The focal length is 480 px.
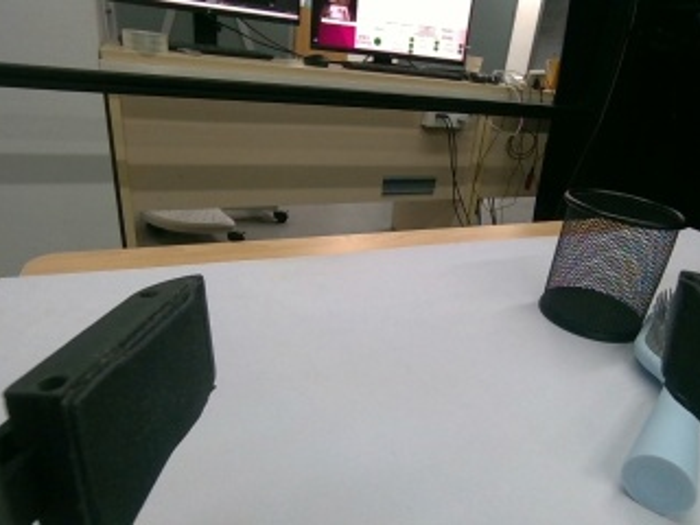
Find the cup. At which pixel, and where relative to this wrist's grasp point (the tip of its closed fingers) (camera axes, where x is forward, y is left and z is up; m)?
[609, 265], offset (0.221, -0.171, 0.005)

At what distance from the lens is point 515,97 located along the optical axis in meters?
1.52

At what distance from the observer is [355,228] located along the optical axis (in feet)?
7.55

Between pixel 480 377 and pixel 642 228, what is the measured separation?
15.6 cm

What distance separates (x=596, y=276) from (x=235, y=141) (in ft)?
3.99

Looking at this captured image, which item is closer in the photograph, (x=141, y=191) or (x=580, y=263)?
(x=580, y=263)

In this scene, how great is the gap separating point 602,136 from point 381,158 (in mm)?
675

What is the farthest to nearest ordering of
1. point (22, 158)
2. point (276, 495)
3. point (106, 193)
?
point (106, 193), point (22, 158), point (276, 495)

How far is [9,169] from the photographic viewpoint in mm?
1192

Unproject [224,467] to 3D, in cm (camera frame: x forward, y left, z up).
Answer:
(22.5, 5.8, -9.5)

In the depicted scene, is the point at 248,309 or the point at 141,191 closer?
the point at 248,309

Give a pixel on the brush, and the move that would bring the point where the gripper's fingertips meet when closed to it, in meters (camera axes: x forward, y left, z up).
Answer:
(663, 464), offset (0.094, -0.126, -0.086)

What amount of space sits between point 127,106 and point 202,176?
0.836ft

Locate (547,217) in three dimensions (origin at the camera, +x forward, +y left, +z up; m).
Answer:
(1.490, -0.642, 0.145)

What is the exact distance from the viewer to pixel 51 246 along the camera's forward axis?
1298 millimetres

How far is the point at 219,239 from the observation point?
76.87 inches

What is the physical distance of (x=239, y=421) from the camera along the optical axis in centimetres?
25.3

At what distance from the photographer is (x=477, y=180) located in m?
1.71

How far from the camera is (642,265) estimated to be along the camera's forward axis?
327mm
